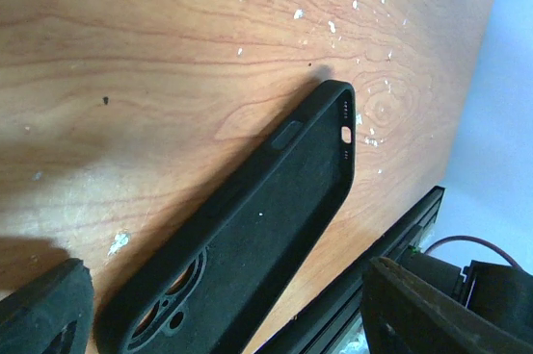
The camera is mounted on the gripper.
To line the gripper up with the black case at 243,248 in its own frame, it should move 7 mm right and 34 mm down.
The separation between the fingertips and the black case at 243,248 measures 63 mm.
